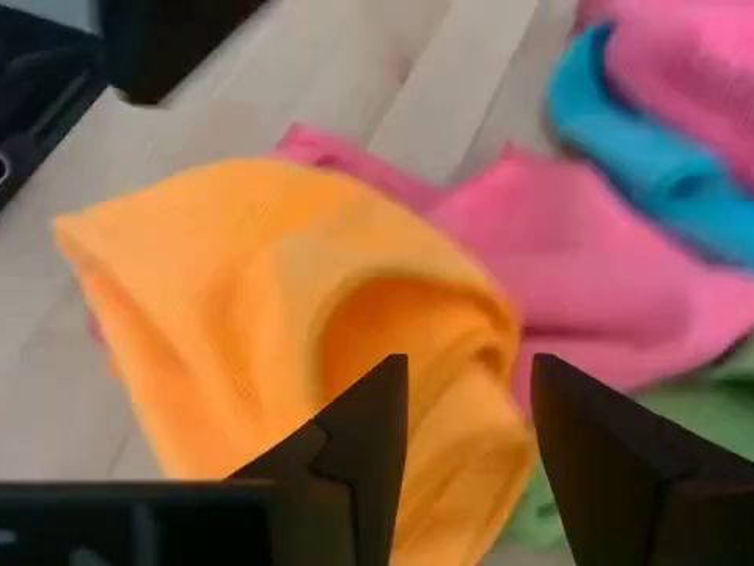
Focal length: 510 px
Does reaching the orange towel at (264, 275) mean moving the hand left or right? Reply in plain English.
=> To center on the orange towel at (264, 275), the arm must translate left.
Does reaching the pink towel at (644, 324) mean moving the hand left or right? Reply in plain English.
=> To center on the pink towel at (644, 324), the arm must translate right.
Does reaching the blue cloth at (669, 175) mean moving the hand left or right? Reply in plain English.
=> To center on the blue cloth at (669, 175), the arm must translate right.
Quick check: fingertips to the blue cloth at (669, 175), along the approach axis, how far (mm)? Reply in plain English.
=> Looking down the gripper's axis, the fingertips are behind the blue cloth at (669, 175) by 98mm.
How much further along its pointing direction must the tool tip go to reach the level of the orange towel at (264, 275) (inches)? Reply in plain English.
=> Depth-wise, along the approach, the orange towel at (264, 275) lies in front of the fingers by 1.8in.
